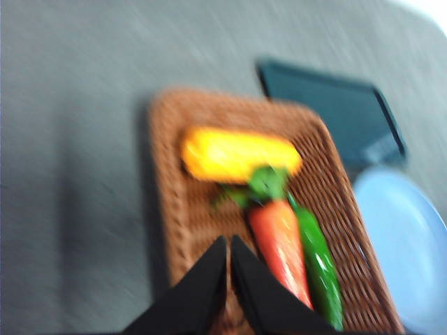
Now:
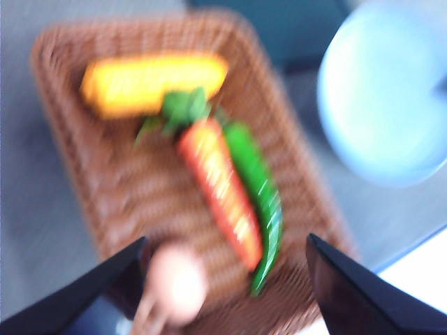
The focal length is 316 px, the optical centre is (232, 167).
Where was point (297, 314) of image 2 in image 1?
out of view
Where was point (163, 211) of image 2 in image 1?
hidden
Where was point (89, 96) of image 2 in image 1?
[190, 155]
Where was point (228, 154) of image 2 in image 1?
[298, 237]
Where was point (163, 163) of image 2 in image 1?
[229, 234]
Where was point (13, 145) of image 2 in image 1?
[94, 186]
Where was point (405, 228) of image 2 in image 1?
out of view
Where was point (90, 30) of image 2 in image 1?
[201, 96]
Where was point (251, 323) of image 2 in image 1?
out of view
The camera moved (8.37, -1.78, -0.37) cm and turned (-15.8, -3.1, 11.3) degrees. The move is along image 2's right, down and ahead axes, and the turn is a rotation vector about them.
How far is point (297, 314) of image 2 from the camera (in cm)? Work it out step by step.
Match in image 1: out of view, so can't triangulate
Depth ≈ 26.3 cm
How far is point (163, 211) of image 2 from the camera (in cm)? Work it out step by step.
Match in image 1: hidden, so can't triangulate
Depth ≈ 28.9 cm
